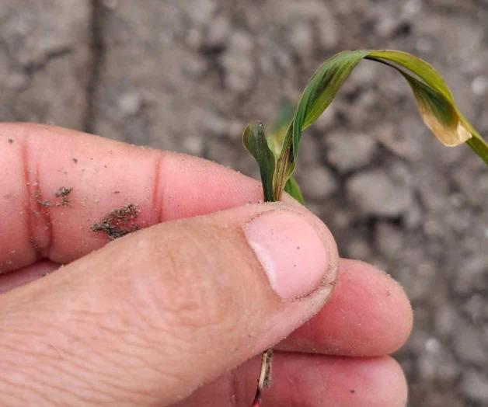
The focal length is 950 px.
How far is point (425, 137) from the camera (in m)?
0.226
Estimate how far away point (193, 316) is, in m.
0.144
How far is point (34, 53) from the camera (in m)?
0.233
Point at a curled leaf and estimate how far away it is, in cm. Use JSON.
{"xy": [261, 155], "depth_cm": 15.9}
